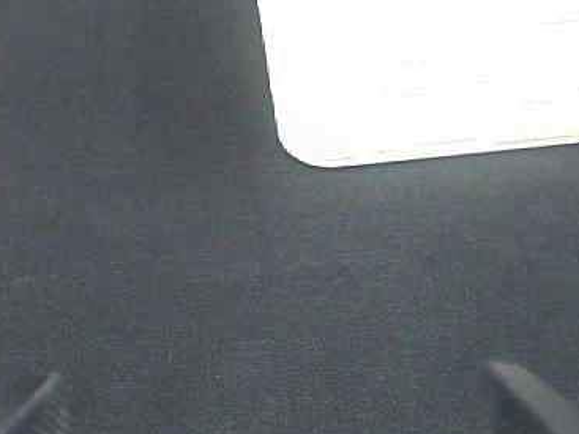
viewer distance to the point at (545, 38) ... 39.6 centimeters.
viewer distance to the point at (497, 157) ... 48.0 centimeters.
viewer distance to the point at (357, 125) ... 44.1 centimeters.
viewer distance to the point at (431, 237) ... 44.3 centimeters.
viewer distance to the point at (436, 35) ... 38.7 centimeters.
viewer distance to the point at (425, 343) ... 40.1 centimeters.
